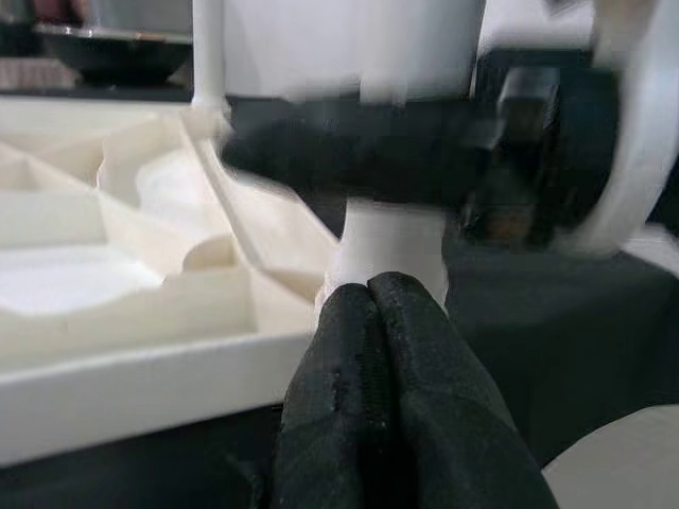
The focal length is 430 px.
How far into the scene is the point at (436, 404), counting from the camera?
Roughly 5.9cm.
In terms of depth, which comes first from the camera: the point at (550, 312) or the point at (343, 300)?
The point at (343, 300), by the look of it.
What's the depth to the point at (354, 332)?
About 7.0cm.
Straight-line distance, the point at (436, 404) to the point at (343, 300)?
Best guess: 2.8cm.
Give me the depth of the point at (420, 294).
Estimated at 8.1cm.
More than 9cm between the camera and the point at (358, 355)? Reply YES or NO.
NO
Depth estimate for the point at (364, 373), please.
About 6.3cm.
